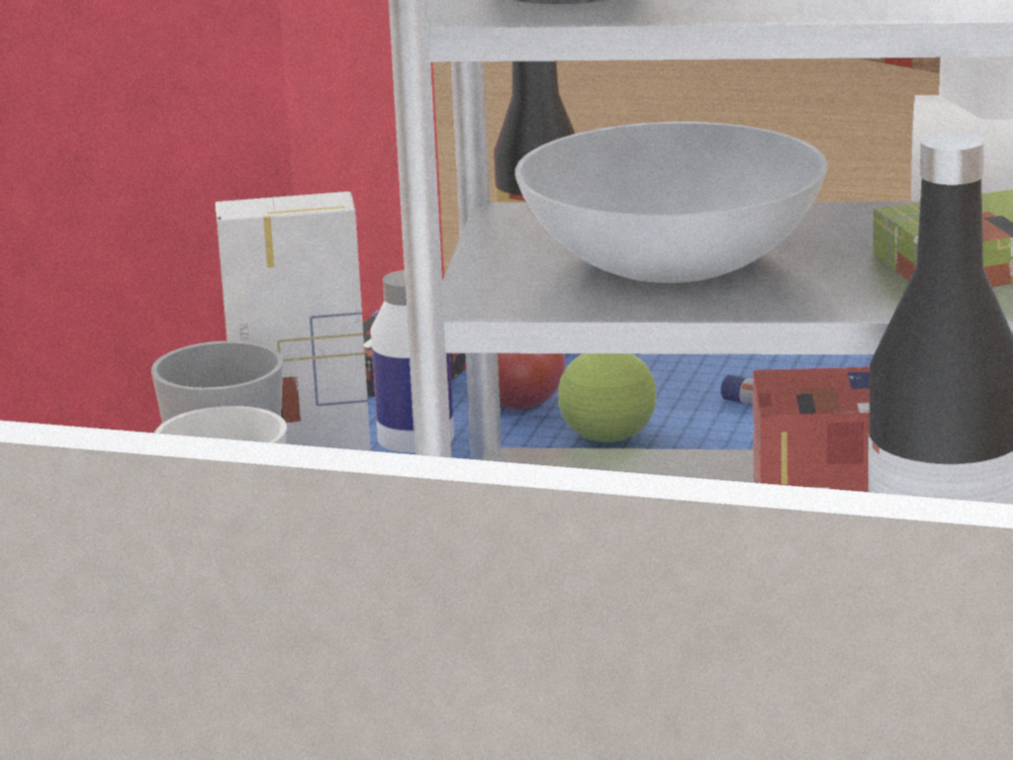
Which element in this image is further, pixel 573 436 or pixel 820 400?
pixel 573 436

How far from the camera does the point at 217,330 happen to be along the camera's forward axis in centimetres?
274.4

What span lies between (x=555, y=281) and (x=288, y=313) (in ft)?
0.72

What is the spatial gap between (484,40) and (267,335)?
33.4 cm

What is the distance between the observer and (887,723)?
3.449 feet

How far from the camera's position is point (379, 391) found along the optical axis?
1.74 m

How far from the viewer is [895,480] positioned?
4.396ft

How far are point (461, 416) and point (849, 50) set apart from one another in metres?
0.50

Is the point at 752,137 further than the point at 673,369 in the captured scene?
No

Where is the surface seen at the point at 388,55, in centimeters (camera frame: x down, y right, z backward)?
(-34.2, -12.5, -290.0)

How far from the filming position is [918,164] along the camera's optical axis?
1.68 metres

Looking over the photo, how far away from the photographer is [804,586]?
1040 millimetres

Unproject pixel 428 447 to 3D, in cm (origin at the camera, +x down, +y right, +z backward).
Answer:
(3.6, -4.2, -147.4)

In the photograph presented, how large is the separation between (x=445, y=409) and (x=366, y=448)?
0.24 metres

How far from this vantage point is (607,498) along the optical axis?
41.35 inches

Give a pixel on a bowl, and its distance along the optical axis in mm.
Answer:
(672, 186), 1585 mm

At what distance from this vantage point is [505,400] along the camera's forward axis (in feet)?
5.85

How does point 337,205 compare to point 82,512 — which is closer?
point 82,512
